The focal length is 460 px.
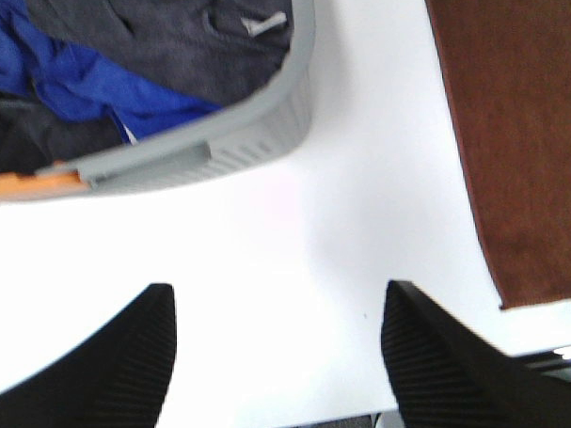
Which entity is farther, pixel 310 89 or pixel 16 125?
pixel 310 89

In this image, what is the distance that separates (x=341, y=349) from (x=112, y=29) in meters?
0.290

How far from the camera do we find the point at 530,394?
0.235 ft

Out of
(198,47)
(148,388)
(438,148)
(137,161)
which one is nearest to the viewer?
(148,388)

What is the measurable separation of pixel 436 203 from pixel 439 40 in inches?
5.30

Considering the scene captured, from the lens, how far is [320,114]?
39.1 cm

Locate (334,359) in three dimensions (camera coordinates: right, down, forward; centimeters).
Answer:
(3.9, 11.5, 37.6)

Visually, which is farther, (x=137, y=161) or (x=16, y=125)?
(x=16, y=125)

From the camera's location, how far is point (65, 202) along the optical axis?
0.415 m

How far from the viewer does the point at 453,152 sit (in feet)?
1.228

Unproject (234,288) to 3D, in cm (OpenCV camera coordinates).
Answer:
(-4.2, 6.2, 39.0)

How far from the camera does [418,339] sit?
0.098 metres

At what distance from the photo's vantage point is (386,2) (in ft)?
1.281

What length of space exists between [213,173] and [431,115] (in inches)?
7.20

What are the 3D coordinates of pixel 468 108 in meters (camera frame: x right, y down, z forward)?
(0.147, -0.085, 0.374)

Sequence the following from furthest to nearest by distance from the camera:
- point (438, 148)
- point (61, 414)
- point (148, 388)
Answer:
point (438, 148), point (148, 388), point (61, 414)

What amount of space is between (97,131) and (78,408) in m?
0.316

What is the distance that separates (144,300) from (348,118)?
312mm

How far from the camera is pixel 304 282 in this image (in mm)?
383

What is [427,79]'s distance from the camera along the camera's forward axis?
0.381 metres

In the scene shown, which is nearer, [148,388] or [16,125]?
[148,388]

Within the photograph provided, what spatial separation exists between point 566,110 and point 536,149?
38 millimetres

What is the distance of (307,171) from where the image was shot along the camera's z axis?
15.31 inches
